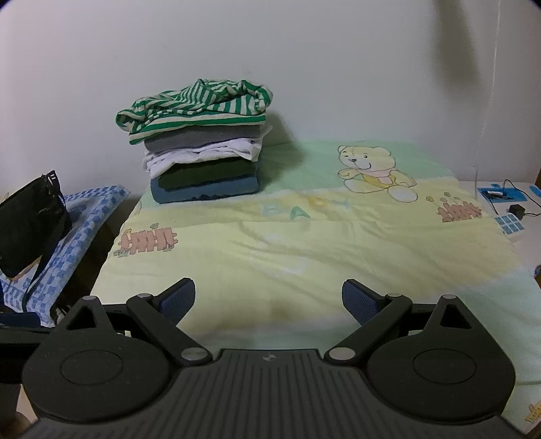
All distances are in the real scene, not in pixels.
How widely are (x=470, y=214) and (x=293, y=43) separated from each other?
0.560 meters

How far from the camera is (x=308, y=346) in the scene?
25.7 cm

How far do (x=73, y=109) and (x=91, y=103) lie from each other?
77 millimetres

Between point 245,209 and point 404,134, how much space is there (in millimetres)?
540

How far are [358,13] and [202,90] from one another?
0.455m

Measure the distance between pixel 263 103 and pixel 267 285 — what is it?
28.2 cm

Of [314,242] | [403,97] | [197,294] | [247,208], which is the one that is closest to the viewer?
[197,294]

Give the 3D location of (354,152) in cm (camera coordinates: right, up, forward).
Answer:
(22.5, 17.2, 61.5)

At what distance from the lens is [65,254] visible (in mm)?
417

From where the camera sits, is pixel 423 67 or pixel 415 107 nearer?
pixel 423 67

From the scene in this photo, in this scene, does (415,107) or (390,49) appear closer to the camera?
(390,49)

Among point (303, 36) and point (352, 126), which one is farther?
point (352, 126)

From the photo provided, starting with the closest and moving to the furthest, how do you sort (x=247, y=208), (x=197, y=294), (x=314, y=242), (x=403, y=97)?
(x=197, y=294)
(x=314, y=242)
(x=247, y=208)
(x=403, y=97)

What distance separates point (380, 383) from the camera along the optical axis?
0.043 meters

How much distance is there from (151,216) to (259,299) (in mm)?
294

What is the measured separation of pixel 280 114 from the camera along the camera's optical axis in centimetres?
61.8

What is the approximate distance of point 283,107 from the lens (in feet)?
1.989

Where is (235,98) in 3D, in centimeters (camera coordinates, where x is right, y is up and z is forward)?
(-5.7, 20.7, 39.4)

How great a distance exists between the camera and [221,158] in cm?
44.7

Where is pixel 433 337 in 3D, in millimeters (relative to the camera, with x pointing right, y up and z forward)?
(47, -34, 54)

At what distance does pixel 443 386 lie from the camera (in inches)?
1.42

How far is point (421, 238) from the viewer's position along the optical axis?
367mm

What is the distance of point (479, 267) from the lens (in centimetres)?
29.5
